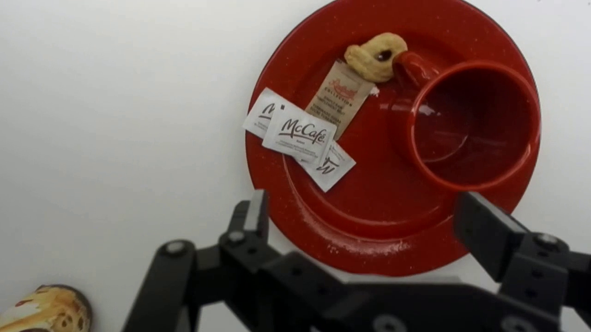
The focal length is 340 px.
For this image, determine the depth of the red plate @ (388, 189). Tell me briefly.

It's roughly 329 millimeters from the lens.

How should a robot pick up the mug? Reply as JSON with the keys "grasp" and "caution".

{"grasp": "close the jaws on the handle or across the rim", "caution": "grip gently and lift slowly so it doesn't chip or knock the things beside it"}

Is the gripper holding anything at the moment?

No, its jaws are open and nothing is held between them.

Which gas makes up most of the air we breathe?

Nitrogen

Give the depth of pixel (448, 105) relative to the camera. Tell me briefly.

Somewhere near 315 millimeters.

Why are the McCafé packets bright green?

They're white, not green.

